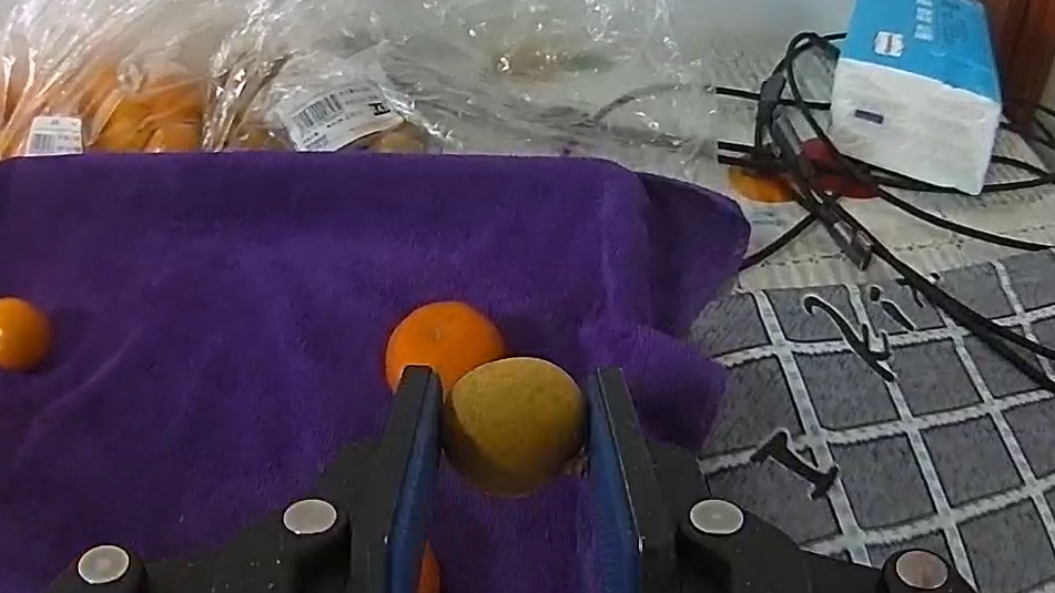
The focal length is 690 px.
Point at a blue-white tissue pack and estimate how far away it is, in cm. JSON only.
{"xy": [915, 81], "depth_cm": 27.9}
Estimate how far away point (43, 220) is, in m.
0.291
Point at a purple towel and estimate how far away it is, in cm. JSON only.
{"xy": [224, 302], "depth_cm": 26.5}
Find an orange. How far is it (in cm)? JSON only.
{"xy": [446, 337], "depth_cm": 21.4}
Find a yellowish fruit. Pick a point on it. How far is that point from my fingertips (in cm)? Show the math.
Where the fingertips would meet: pixel (518, 401), depth ≈ 12.9 cm
Yellowish fruit: pixel (514, 417), depth ≈ 10.3 cm
Forward = object depth - fingertip depth = 10.3 - 12.9 = -2.6 cm
Right of the fingertips ≈ -0.1 cm
Down from the fingertips ≈ -0.5 cm
Total distance = √(forward² + right² + down²) = √((-2.6)² + (-0.1)² + (-0.5)²) = 2.6 cm
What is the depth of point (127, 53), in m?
0.348
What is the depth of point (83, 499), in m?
0.195
